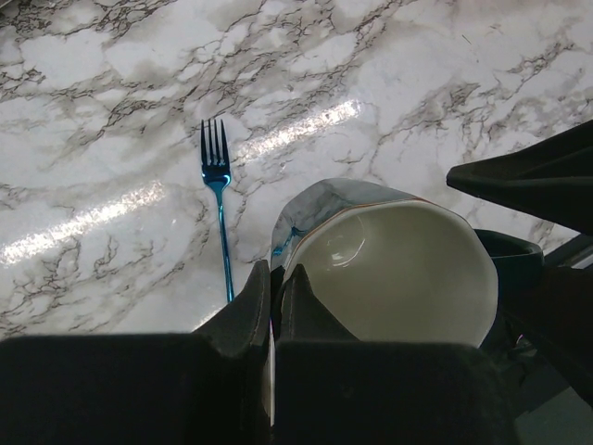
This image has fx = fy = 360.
[request] Could you estimate how far the surface at (338,171) is from the camera? A rough figure will do.
[reply] 344 mm
[request] which is nearer, the surface at (523,290) or the surface at (198,26)
[reply] The surface at (523,290)
[request] Of the surface at (517,18) and the surface at (103,126), which has the smaller depth?
[reply] The surface at (103,126)
[request] I need to know if the surface at (224,297) is closer than 200 mm to the camera.
[reply] No
[request] Estimate the true distance between the surface at (338,171) and the surface at (373,89). A rough figure will do.
[reply] 89 mm
[request] From the camera, how far is the surface at (373,89)? A rough figure will do.
[reply] 351 mm
